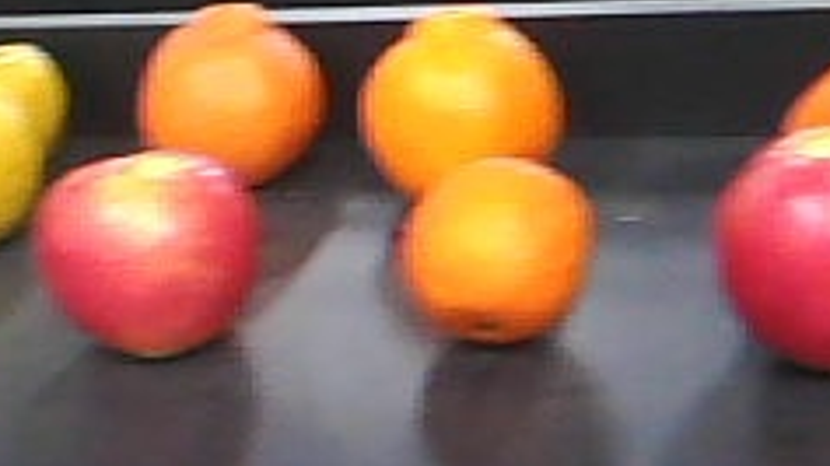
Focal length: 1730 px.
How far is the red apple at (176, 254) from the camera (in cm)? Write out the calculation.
Real size ≈ 9.7 cm
Edges: (36, 254), (260, 254)
Apparent size = 260 - 36 = 224 px
Distance from the camera = focal length · real size / apparent size = 1730 · 9.7 / 224 = 74.9 cm
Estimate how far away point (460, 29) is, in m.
0.851
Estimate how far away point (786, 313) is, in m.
0.654
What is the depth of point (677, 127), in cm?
92.2
